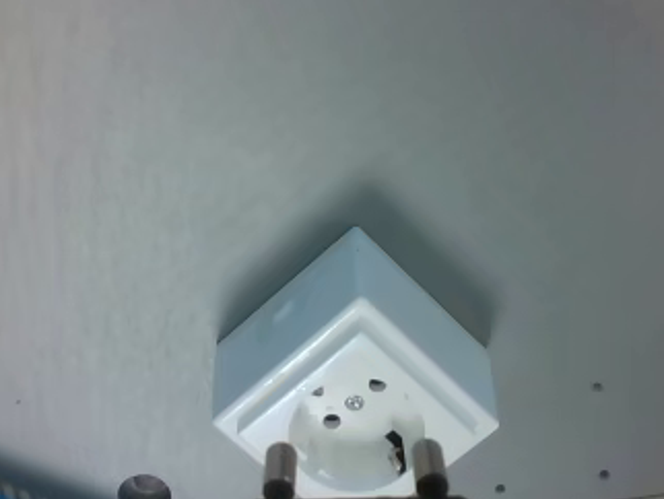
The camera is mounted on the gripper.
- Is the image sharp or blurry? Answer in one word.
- Blurry
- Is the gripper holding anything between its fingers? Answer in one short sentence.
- No, its two fingertips are apart in front of the white socket, with nothing clearly gripped.
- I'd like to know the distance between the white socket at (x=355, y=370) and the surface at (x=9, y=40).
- 5.2 inches.
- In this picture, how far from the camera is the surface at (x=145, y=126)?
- 14.5 inches.
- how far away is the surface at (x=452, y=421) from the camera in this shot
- 14.1 inches.
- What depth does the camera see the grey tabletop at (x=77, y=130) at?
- 14.5 inches.
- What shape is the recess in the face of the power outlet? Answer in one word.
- Round
